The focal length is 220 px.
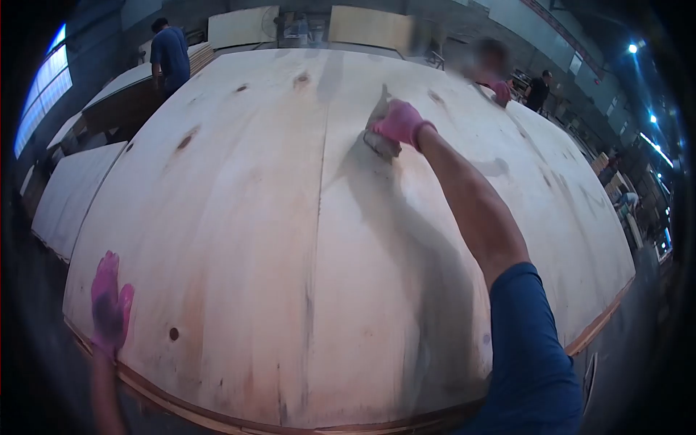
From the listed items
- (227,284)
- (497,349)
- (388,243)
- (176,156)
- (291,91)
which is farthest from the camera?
(291,91)

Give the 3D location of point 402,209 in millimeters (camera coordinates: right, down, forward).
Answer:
(90, -2, 368)

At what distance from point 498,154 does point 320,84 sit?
582 millimetres

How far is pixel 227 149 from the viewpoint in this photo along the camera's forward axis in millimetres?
399

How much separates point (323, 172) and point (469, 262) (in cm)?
29.8

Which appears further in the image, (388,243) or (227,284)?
(388,243)

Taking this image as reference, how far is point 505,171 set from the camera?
1.615ft

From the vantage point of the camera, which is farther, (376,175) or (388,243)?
(376,175)

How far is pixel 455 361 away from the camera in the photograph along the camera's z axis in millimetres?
233

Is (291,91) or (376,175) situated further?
(291,91)

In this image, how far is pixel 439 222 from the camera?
0.362 m

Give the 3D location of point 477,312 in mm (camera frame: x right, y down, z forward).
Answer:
(197, 155, 274)

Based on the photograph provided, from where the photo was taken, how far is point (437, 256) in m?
0.325

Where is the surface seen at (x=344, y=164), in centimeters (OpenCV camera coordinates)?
(-0.9, -8.7, 41.0)

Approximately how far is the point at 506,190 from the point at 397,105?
0.342 m

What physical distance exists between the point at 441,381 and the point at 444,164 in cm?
31.0

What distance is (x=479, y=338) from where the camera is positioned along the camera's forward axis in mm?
251

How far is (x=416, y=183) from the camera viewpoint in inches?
15.90

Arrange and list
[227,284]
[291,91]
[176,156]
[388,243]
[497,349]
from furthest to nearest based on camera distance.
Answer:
[291,91] > [176,156] > [388,243] > [227,284] > [497,349]

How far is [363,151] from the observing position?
1.429 ft

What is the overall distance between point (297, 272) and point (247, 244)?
8.6 cm

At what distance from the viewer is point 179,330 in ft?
0.670

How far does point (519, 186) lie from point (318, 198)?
52.1 centimetres
